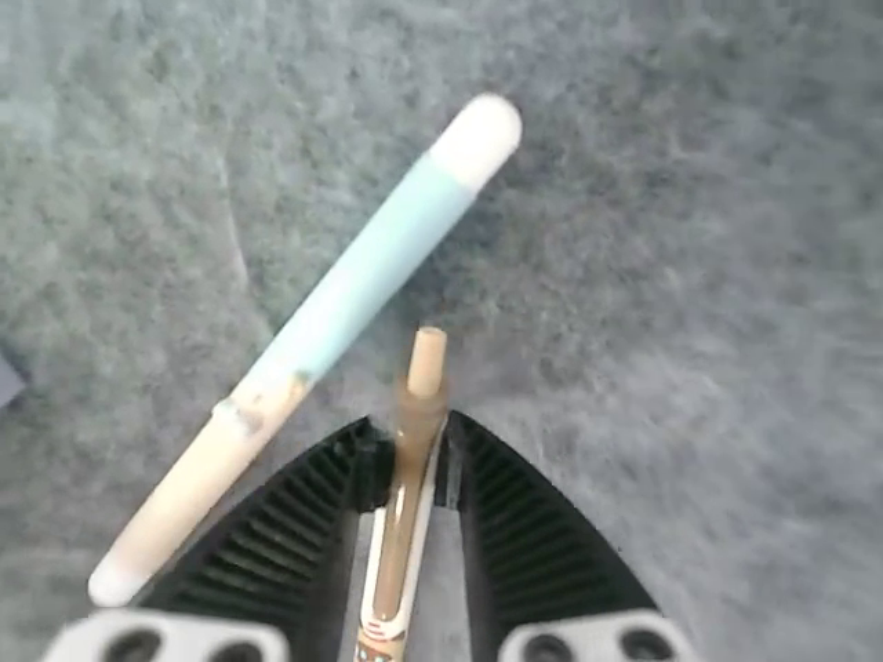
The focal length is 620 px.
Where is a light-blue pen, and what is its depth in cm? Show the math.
Location: (439, 186)
Endpoints: (278, 333), (325, 372)
Apparent size = sqrt((325 - 278)^2 + (372 - 333)^2) = 61 px
True size: about 1.2 cm
Distance from the camera = focal length * true size / apparent size = 620 * 1.2 / 61 = 12.2 cm
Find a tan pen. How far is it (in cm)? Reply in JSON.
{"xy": [403, 520], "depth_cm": 12.5}
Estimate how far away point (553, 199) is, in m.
0.119
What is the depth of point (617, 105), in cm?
11.3
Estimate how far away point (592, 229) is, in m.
0.120
